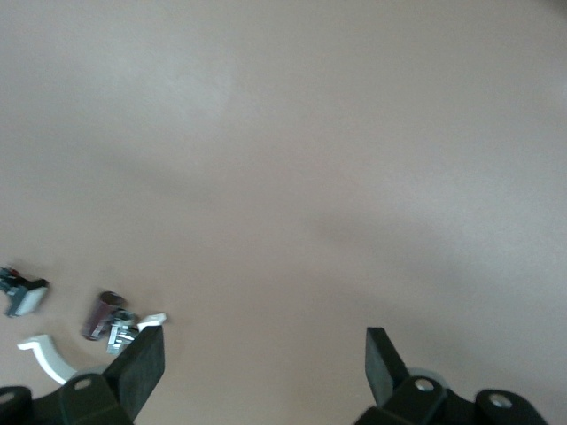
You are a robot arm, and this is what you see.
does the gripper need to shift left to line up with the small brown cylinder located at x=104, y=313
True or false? true
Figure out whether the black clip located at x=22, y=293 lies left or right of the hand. left
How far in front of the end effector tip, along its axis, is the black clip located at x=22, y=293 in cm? 27.1 centimetres
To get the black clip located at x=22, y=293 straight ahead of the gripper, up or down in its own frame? down
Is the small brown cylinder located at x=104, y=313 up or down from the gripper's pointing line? down
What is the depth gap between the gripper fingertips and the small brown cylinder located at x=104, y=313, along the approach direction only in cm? 27.2 centimetres
